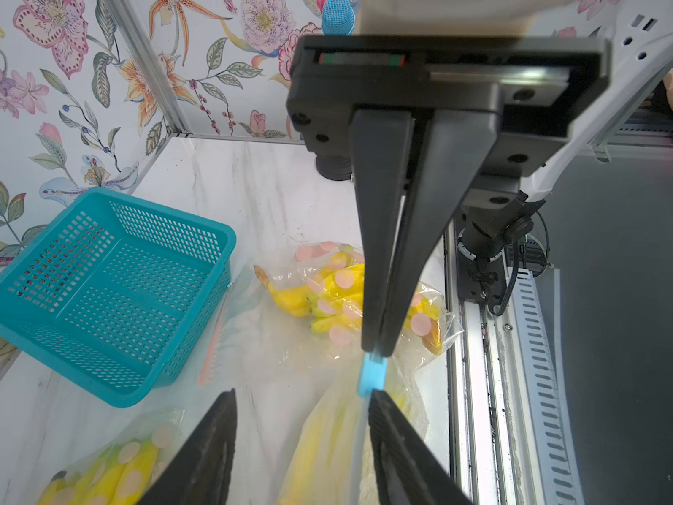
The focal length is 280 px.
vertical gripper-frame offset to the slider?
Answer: up 0.006m
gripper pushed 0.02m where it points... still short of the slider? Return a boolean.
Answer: false
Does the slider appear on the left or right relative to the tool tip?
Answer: right
